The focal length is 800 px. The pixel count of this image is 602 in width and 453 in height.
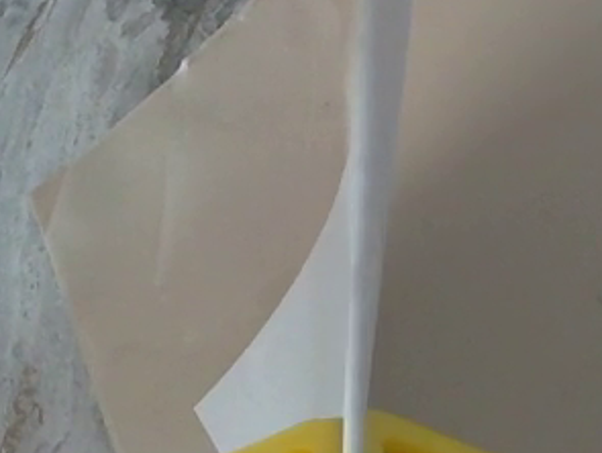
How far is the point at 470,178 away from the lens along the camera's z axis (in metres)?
0.259

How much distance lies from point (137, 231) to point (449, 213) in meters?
0.136

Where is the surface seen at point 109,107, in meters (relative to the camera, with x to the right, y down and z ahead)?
(-0.089, -0.056, 0.373)

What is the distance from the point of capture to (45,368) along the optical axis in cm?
32.9

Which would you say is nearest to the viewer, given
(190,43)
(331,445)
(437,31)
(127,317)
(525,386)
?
(331,445)

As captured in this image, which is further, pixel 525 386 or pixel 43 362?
pixel 43 362

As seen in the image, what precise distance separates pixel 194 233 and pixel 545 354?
0.145 meters

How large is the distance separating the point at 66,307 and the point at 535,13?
0.218 metres

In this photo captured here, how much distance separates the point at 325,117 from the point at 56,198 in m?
0.137

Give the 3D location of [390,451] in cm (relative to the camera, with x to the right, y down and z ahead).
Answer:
(0.9, 2.3, 8.4)

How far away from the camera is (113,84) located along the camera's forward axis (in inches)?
14.88

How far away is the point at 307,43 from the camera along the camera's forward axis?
0.320 m

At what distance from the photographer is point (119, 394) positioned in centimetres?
30.3

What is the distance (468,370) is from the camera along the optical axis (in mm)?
238

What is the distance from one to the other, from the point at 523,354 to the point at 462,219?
48 mm

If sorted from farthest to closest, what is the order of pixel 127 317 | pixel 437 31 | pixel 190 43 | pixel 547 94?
pixel 190 43 → pixel 127 317 → pixel 437 31 → pixel 547 94

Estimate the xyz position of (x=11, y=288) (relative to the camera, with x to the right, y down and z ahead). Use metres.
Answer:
(-0.127, 0.027, 0.359)

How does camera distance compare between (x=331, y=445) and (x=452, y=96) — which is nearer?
(x=331, y=445)

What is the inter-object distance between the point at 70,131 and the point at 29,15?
0.101m

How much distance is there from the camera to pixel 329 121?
11.79 inches

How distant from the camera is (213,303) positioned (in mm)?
296

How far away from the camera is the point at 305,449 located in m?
0.084

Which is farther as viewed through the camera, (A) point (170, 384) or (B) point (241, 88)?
(B) point (241, 88)
